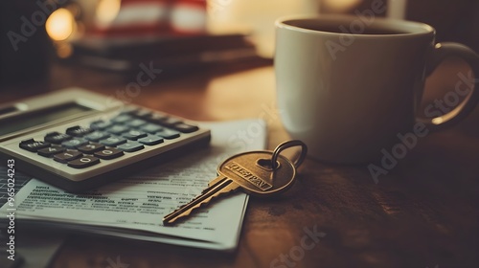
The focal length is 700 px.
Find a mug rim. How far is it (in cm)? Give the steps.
Position in the image: (348, 20)
Endpoints: (275, 22), (434, 30)
Size in the image = sqrt((434 - 275)^2 + (30 - 22)^2) = 159 px
Real size ≈ 7.7 cm
Depth = focal length * real size / size in the image = 700 * 7.7 / 159 = 33.9 cm
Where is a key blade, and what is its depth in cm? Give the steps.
Position in the image: (202, 199)
Endpoints: (163, 222), (233, 181)
Size in the image = sqrt((233 - 163)^2 + (222 - 181)^2) = 81 px
Real size ≈ 3.3 cm
Depth = focal length * real size / size in the image = 700 * 3.3 / 81 = 28.5 cm
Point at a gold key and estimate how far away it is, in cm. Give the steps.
Position in the image: (247, 177)
Endpoints: (163, 219), (305, 152)
Size in the image = sqrt((305 - 163)^2 + (219 - 152)^2) = 157 px
Real size ≈ 6.6 cm
Depth = focal length * real size / size in the image = 700 * 6.6 / 157 = 29.4 cm
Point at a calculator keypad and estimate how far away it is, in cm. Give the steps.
Position in the image: (107, 138)
Endpoints: (21, 147), (195, 126)
Size in the image = sqrt((195 - 21)^2 + (147 - 126)^2) = 175 px
Real size ≈ 7.9 cm
Depth = focal length * real size / size in the image = 700 * 7.9 / 175 = 31.6 cm
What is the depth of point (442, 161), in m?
0.332
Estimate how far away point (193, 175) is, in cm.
30.3
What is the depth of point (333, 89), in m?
0.307
